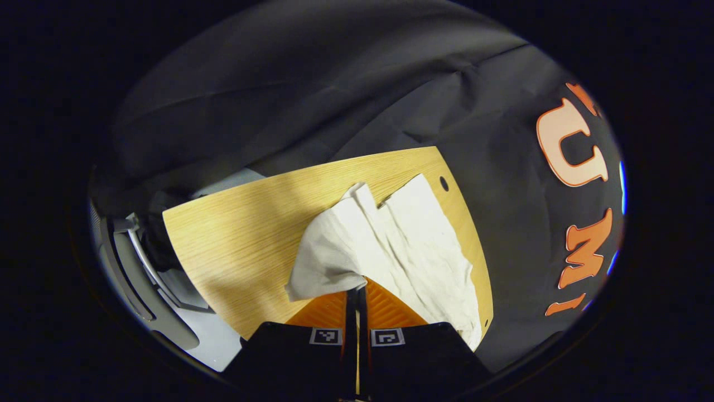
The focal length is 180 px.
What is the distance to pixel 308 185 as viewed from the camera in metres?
0.24

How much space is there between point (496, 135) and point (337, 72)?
59.7cm

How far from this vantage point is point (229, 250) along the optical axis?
0.15 meters

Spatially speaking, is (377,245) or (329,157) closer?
(377,245)

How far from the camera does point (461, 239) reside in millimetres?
503

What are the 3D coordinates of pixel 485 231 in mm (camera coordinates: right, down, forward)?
(579, 134, 644)

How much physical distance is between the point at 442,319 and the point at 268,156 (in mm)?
976

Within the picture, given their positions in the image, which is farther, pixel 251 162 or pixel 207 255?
pixel 251 162

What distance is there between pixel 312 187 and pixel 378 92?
20.69 inches

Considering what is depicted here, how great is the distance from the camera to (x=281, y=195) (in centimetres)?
20.8

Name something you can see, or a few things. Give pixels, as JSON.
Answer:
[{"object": "cuff", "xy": [317, 276]}]

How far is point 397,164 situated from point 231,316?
0.44m

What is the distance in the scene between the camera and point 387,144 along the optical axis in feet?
2.06

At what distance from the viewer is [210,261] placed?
0.13m

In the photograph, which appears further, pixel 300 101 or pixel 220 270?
pixel 300 101

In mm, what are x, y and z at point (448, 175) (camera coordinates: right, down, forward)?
(367, -136, 632)

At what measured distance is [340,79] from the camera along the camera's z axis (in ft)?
1.39

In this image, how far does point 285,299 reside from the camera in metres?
0.16
